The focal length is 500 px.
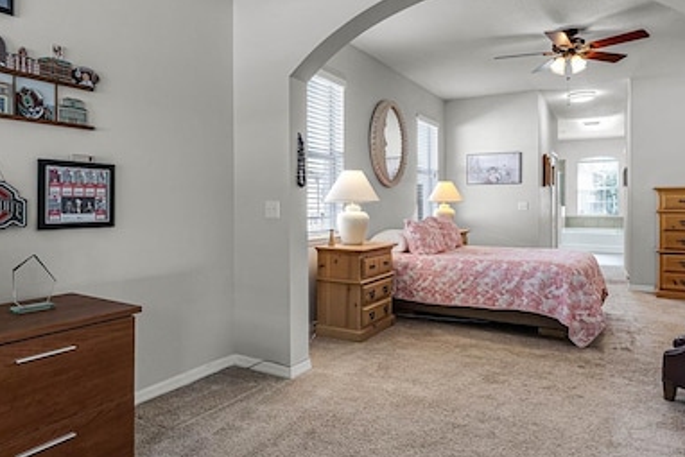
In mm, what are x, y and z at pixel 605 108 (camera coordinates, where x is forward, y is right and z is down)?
(8846, 4520, -2106)

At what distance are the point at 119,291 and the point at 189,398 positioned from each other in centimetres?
77

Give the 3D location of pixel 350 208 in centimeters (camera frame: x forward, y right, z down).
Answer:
(456, 6, -19)

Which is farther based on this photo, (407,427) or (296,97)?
(296,97)

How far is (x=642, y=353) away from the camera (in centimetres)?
402

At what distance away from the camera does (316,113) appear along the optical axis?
4770mm

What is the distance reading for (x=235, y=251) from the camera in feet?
11.6

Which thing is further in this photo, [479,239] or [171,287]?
[479,239]

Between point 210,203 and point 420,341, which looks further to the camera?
point 420,341

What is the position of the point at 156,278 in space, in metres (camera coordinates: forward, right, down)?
(2.95, -1.12, 0.30)

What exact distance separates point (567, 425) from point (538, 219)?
5.49 metres

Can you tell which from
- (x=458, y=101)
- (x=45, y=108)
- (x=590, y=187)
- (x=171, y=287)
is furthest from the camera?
(x=590, y=187)

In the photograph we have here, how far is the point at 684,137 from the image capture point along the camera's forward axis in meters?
6.70

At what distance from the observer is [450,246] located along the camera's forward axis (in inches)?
219

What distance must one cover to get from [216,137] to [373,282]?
6.34ft

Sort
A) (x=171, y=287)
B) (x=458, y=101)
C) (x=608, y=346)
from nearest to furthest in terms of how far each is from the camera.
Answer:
(x=171, y=287) < (x=608, y=346) < (x=458, y=101)

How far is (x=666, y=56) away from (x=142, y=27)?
579 centimetres

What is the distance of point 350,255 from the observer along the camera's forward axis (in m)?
4.26

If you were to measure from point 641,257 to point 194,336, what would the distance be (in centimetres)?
618

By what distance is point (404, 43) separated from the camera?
5221mm

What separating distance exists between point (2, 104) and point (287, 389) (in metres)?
2.20

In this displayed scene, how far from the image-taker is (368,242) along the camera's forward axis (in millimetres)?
4716

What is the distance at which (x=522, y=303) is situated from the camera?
14.6 ft
